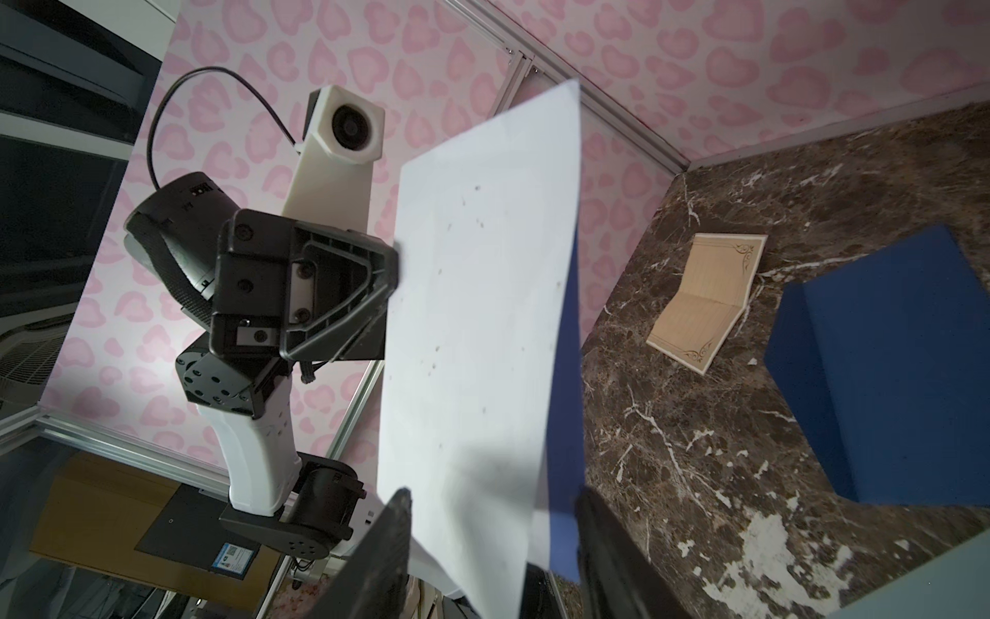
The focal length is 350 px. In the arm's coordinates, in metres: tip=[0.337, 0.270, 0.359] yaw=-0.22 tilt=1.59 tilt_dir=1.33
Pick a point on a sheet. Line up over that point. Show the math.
Sheet: pixel (482, 294)
Spot straight below the gripper: below the image
Offset right in the image ≈ 0.037 m
Offset up in the image ≈ 0.032 m
Image right, in the arm's axes = (cos(yaw), sin(yaw)) = (cos(-0.22), sin(-0.22)) = (0.976, -0.218)
Image up, in the arm's axes = (-sin(yaw), cos(yaw)) = (0.218, 0.976)
Move = offset right × image right + offset up × image up = 0.037 × (0.976, -0.218) + 0.032 × (0.218, 0.976) = (0.043, 0.023) m
Target = tip + move = (0.337, 0.270) + (0.043, 0.023) = (0.380, 0.293) m
Length of the move = √(0.043² + 0.023²) = 0.049 m
Lined up before the move (within 0.02 m)? 0.049 ≥ 0.02, so no
